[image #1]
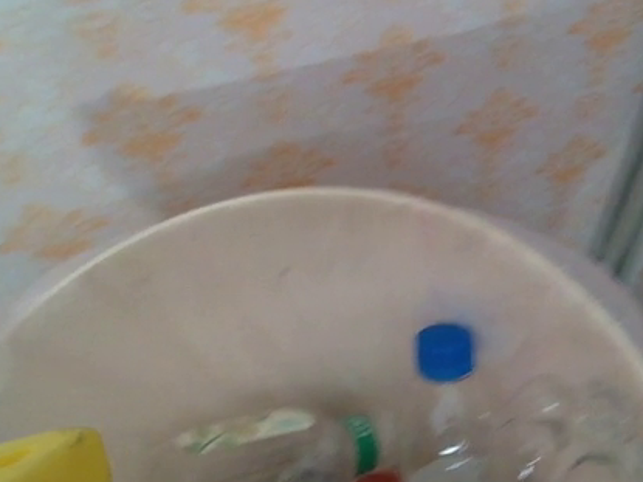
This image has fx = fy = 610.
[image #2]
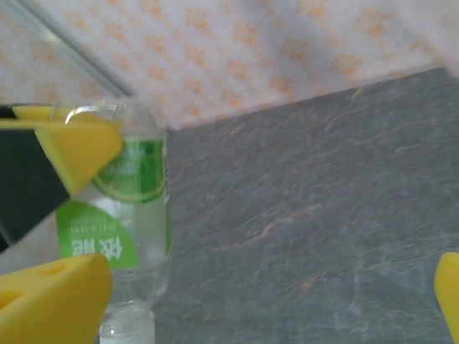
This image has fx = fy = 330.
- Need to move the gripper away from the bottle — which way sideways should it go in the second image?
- right
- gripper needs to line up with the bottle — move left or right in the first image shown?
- right
